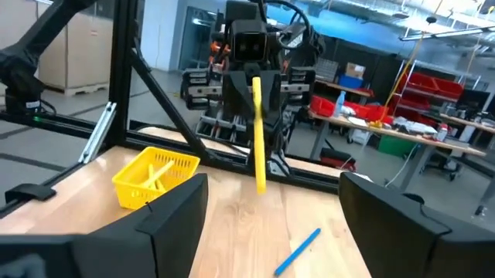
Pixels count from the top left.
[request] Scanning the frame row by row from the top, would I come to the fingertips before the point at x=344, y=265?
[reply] yes
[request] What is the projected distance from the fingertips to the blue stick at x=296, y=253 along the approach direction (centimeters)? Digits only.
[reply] 21.8
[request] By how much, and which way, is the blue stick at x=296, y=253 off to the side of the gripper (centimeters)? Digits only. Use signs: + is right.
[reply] +6.7
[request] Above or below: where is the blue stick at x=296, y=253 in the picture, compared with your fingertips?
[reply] below
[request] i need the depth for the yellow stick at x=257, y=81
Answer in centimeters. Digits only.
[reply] 31.6
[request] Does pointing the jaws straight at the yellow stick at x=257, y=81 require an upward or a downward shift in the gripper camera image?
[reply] up
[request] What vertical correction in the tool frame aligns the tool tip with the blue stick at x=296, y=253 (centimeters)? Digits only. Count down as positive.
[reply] +26.0
